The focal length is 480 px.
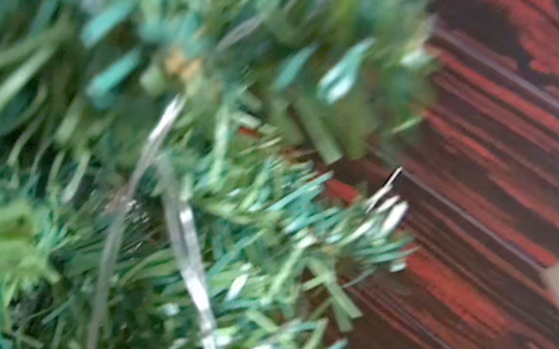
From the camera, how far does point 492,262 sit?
0.504m

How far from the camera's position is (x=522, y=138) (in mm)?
486

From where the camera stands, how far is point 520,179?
49.0cm

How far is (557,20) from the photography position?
0.470 m

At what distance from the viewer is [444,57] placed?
19.56 inches

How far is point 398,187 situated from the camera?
52.1cm

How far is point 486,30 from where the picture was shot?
1.593ft
